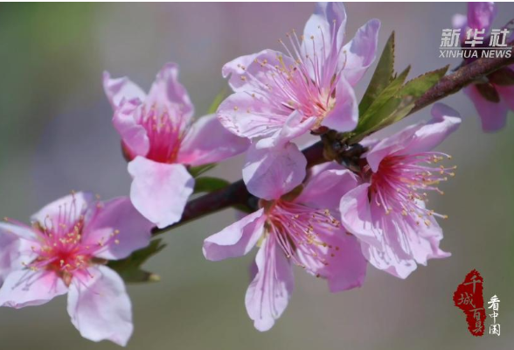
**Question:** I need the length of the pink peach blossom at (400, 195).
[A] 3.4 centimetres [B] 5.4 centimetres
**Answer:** [A]

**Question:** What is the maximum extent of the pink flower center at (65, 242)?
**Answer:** 2.1 centimetres.

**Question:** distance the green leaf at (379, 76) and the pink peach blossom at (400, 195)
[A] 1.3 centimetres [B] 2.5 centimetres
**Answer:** [B]

